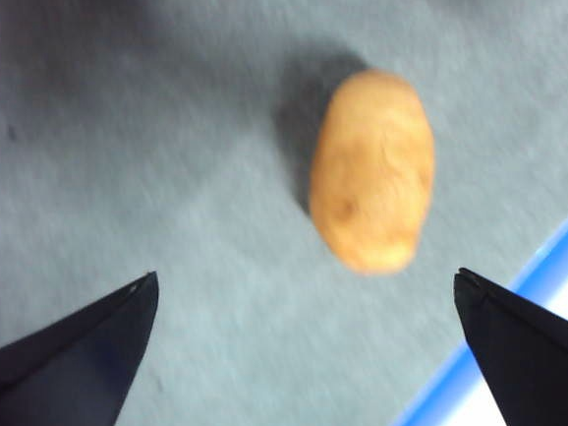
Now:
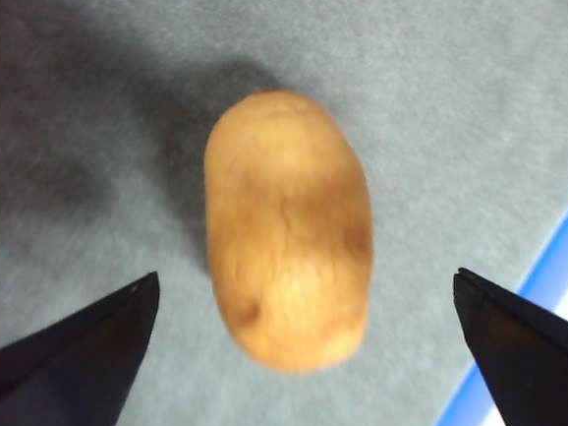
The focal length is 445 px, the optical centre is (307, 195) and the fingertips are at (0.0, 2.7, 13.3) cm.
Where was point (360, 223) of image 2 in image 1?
[427, 172]
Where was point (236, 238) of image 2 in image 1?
[346, 157]
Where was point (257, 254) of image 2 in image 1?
[359, 170]
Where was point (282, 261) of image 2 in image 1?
[375, 178]
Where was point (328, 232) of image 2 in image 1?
[407, 169]
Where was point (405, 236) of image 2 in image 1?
[444, 211]
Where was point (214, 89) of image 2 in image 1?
[330, 69]
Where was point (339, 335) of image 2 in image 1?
[399, 246]
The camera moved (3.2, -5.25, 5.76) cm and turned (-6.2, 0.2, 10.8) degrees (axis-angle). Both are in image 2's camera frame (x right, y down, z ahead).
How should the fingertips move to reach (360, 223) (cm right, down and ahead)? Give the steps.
In image 1: (427, 172)
Lens distortion: small
With the camera's turn undone = (427, 172) rotated by (6.2, -0.2, -10.8) degrees = (416, 101)
Shift in y = 101 - 223 = -122 px
Pixels from centre = 101 - 195 = -94 px
Depth = (focal length · move down - pixels from centre · move ahead) / shift = (445 · (-5.25) - (-94) · 5.76) / (-122) = (-2336.25 - (-541.44)) / (-122) = -1794.81 / (-122) = 14.7 cm
Right of the camera = (x - centre x) · depth / focal length = (360 - 307) · 14.7 / 445 = 1.8 cm
Down from the camera = (y - centre y) · depth / focal length = (223 - 195) · 14.7 / 445 = 0.9 cm
From the fingertips = (right, down, depth) - fingertips = (1.8, 0.9, 14.7) - (0.0, 2.7, 13.3) = (1.8, -1.8, 1.4) cm
Between the fingers? no
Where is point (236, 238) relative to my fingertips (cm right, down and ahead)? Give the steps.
In image 1: (346, 157)
Lens distortion: small
With the camera's turn undone = (346, 157) rotated by (6.2, -0.2, -10.8) degrees = (333, 102)
Shift in y = 102 - 238 = -136 px
Pixels from centre = 102 - 195 = -93 px
Depth = (focal length · move down - pixels from centre · move ahead) / shift = (445 · (-5.25) - (-93) · 5.76) / (-136) = (-2336.25 - (-535.68)) / (-136) = -1800.57 / (-136) = 13.2 cm
Right of the camera = (x - centre x) · depth / focal length = (236 - 307) · 13.2 / 445 = -2.1 cm
Down from the camera = (y - centre y) · depth / focal length = (238 - 195) · 13.2 / 445 = 1.3 cm
From the fingertips = (right, down, depth) - fingertips = (-2.1, 1.3, 13.2) - (0.0, 2.7, 13.3) = (-2.1, -1.4, -0.1) cm
Between the fingers? maybe
